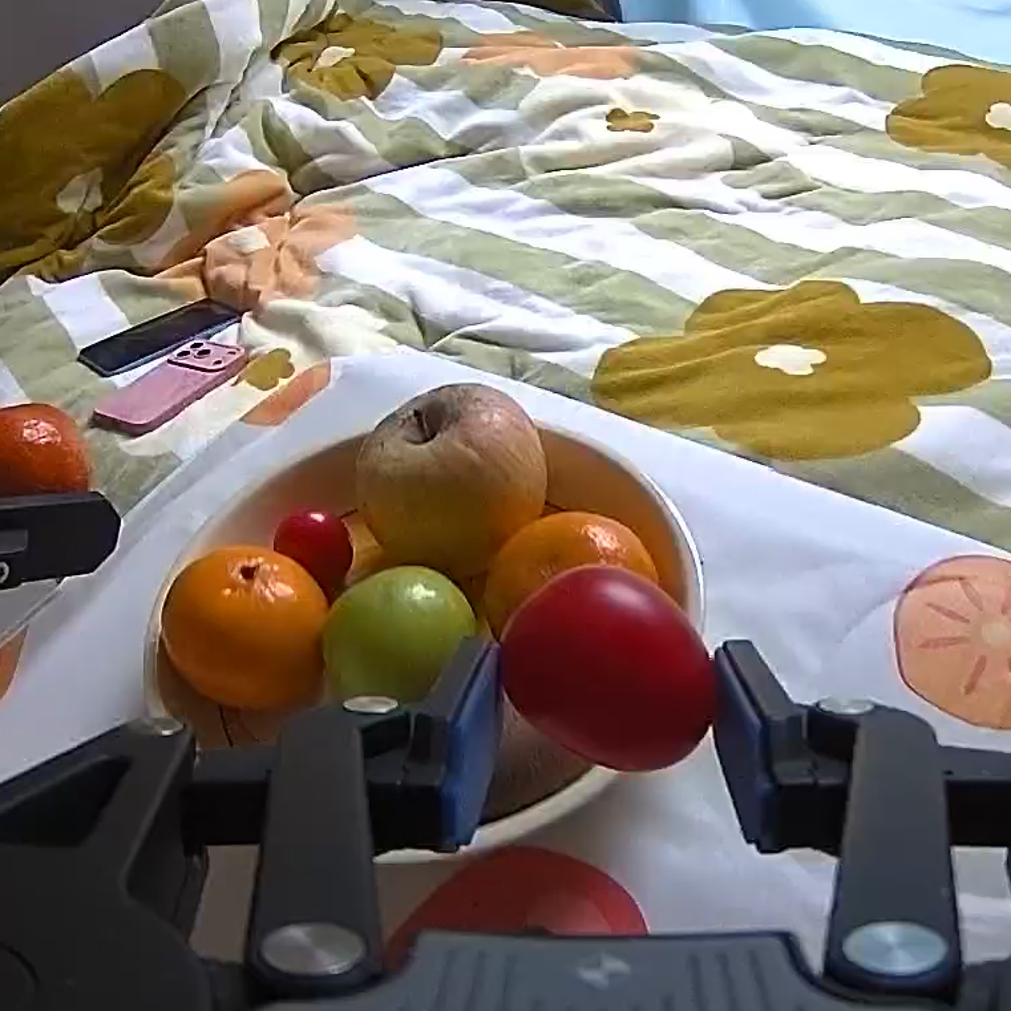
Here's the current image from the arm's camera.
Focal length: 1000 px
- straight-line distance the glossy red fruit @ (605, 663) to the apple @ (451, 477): 8 inches
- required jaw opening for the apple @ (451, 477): 3 inches
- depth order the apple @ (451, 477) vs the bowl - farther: the apple
